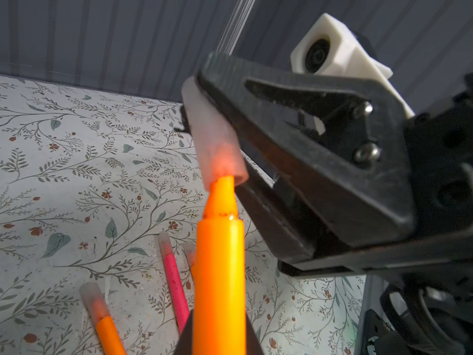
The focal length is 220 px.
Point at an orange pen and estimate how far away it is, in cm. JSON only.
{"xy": [219, 287], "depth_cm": 6.3}
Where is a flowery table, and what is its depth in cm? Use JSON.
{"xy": [5, 189], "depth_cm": 25.7}
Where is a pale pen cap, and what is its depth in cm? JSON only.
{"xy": [213, 142], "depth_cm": 7.4}
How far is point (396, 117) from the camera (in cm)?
8.9
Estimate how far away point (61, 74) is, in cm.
49.3
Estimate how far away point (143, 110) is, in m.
0.56
